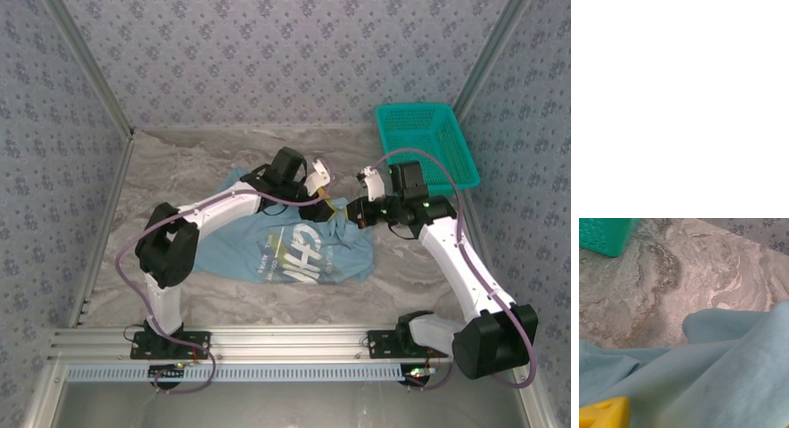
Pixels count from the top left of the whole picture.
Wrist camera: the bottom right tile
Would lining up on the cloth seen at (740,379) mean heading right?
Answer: Yes
